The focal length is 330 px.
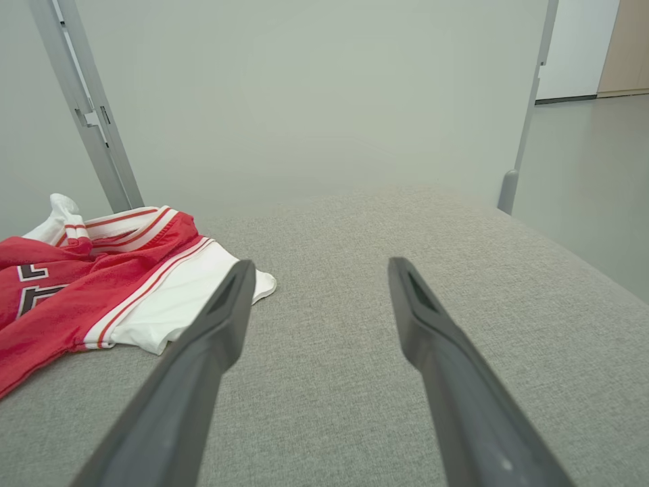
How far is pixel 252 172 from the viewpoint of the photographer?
781mm

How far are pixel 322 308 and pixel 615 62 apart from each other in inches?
158.05

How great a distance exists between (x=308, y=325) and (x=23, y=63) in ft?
2.484

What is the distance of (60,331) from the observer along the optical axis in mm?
250

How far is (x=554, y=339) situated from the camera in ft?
0.848

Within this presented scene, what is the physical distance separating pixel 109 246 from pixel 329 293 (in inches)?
9.04

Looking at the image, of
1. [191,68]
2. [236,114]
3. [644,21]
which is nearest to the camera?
[191,68]

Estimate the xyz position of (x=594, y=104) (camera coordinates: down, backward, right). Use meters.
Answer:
(-1.277, -3.086, 2.481)

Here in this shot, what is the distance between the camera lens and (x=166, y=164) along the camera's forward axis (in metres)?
0.730

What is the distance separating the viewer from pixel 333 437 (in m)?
0.202

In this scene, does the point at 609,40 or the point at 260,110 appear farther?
the point at 609,40

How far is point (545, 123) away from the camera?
8.964 feet

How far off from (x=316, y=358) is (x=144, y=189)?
0.678 metres

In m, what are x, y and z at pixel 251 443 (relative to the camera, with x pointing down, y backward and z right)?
(0.121, -0.199, -0.044)

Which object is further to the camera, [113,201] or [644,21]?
[644,21]

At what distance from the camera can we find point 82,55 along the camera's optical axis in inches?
23.57

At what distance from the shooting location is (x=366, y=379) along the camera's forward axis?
233 millimetres

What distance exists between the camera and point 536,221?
1.525 m

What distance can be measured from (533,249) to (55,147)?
869 mm

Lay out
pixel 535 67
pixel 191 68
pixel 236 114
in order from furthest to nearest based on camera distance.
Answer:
pixel 535 67 → pixel 236 114 → pixel 191 68

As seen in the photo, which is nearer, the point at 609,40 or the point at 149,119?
the point at 149,119

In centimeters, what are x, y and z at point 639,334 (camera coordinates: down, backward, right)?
(7.2, -26.5, 24.8)

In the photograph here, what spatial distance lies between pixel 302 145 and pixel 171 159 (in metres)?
0.298
